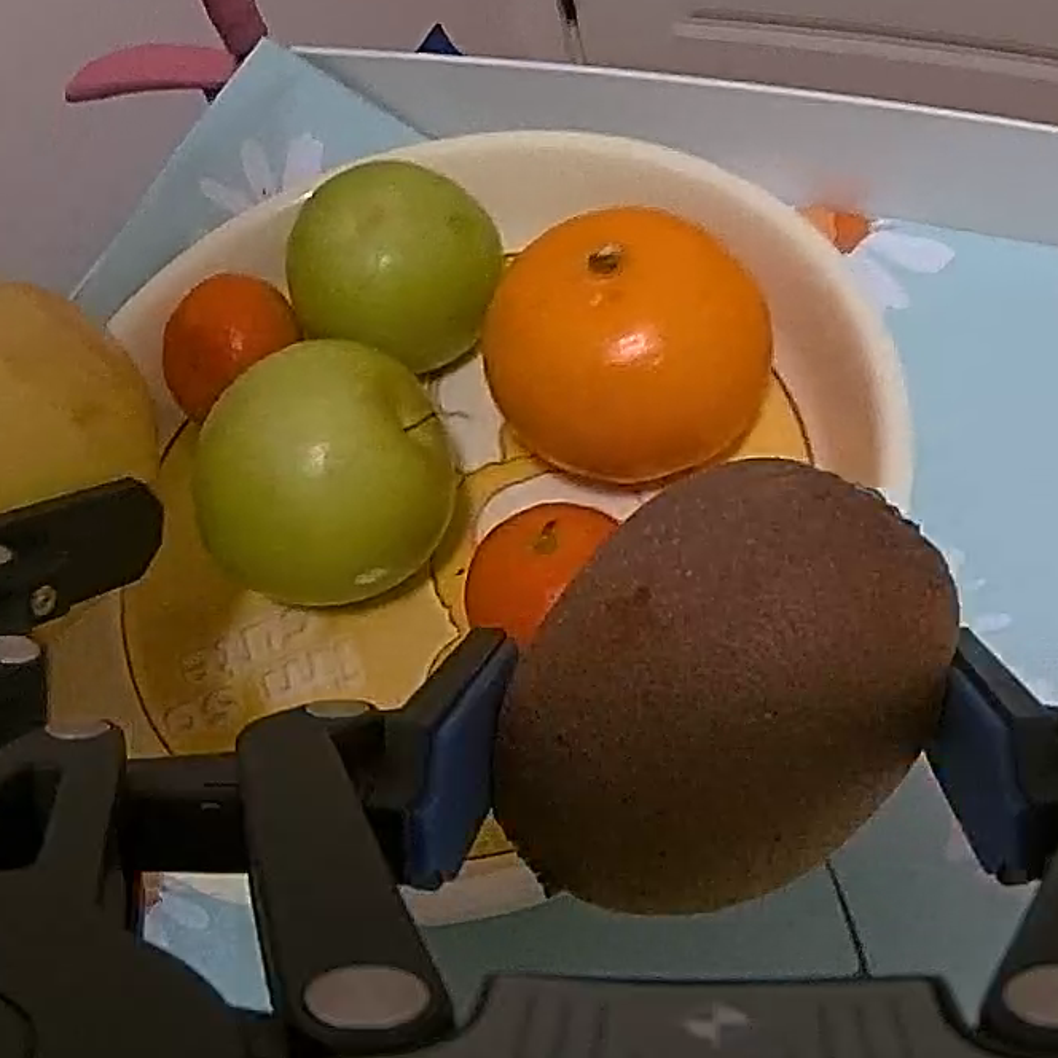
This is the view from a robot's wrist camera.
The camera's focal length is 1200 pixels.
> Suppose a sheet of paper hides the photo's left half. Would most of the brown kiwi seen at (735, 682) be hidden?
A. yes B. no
B
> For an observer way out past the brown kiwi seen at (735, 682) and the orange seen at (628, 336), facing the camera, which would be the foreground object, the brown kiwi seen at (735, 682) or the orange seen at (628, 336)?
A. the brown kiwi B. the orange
B
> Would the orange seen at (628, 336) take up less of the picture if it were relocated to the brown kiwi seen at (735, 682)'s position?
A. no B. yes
A
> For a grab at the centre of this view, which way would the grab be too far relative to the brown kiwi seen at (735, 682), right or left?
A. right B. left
B
